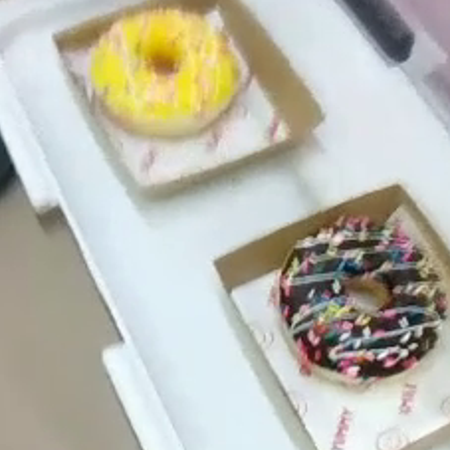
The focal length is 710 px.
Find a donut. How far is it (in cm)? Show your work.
Pixel: (355, 262)
Edge pixels: (328, 226), (395, 374)
Apparent span = √((395 − 328)² + (374 − 226)²) = 162 px
Physical span ≈ 8.7 cm
Distance from the camera = focal length × physical span / apparent span = 710 × 8.7 / 162 = 38.1 cm
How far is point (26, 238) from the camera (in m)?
0.417
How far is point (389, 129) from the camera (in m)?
0.453
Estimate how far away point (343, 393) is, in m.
0.384
